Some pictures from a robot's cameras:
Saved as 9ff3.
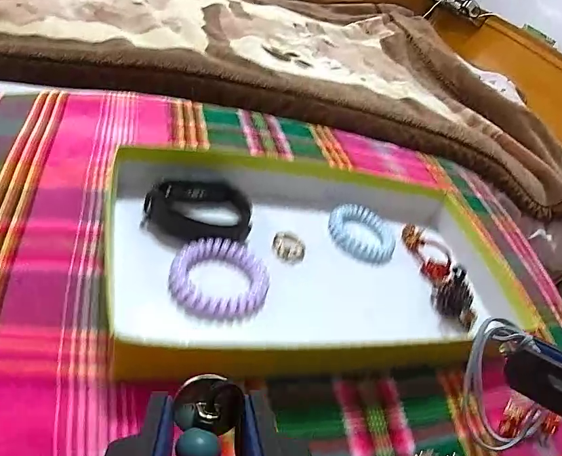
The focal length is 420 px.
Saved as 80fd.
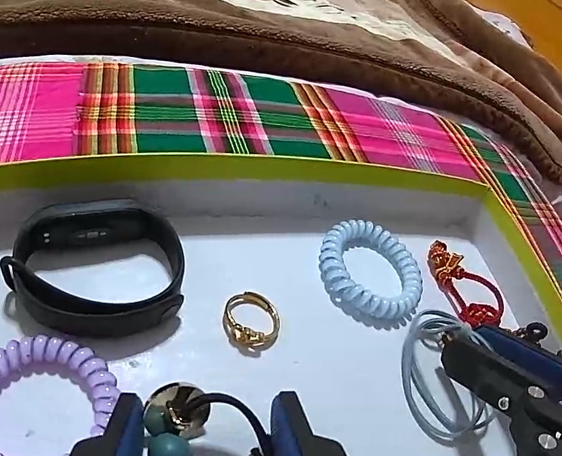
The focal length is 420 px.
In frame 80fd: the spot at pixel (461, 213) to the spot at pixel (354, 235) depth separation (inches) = 1.7
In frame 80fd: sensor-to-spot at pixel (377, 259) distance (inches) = 7.9
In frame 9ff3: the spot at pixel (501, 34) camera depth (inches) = 60.3
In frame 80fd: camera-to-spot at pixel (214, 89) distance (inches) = 10.3
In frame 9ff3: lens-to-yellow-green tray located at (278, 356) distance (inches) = 6.7
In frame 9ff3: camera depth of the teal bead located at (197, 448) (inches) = 3.8
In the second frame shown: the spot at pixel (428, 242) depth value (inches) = 9.0
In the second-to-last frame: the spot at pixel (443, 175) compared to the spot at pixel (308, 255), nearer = spot at pixel (308, 255)
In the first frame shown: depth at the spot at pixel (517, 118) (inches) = 37.9
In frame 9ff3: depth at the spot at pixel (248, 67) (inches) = 26.3
